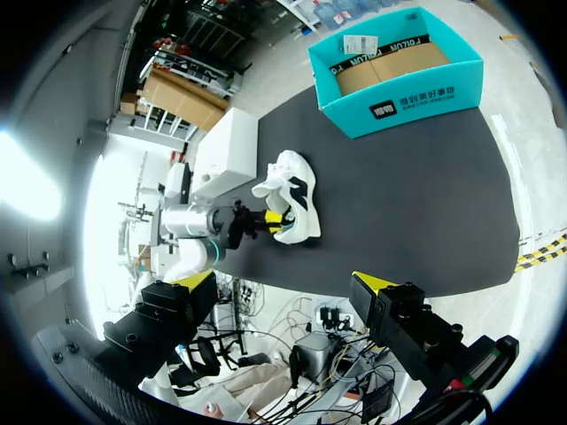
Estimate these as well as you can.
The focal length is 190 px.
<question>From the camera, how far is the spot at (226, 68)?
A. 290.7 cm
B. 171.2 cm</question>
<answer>A</answer>
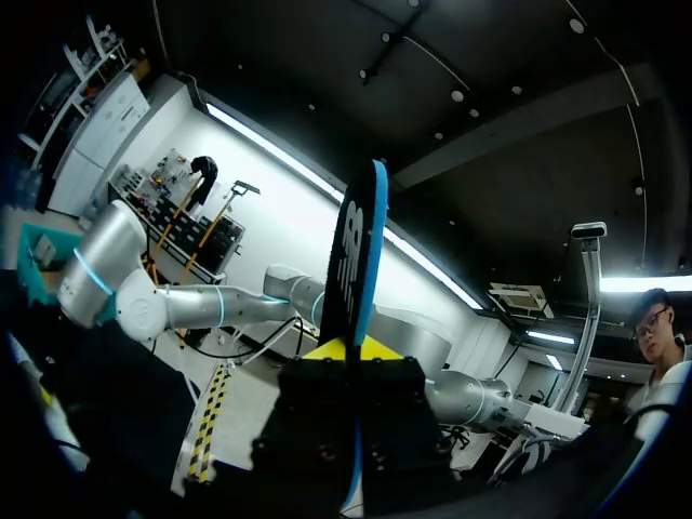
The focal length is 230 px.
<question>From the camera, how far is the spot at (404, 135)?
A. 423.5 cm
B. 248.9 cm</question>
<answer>B</answer>
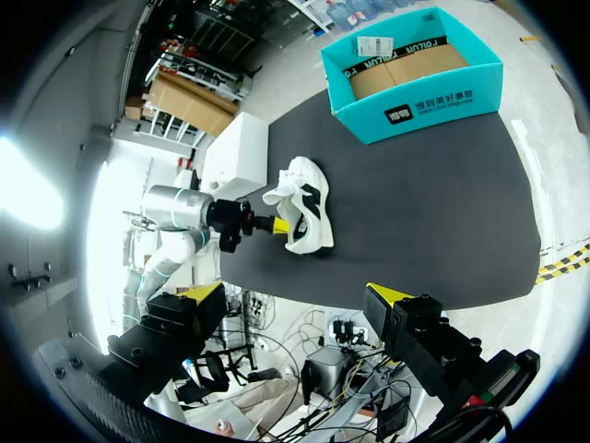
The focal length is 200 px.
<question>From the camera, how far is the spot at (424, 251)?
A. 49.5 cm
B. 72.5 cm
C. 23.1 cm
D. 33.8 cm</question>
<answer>D</answer>
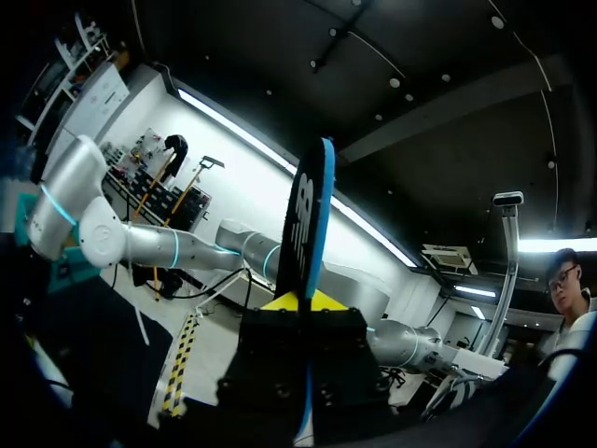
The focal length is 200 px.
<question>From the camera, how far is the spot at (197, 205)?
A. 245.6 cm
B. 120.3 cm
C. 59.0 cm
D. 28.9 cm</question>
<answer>A</answer>
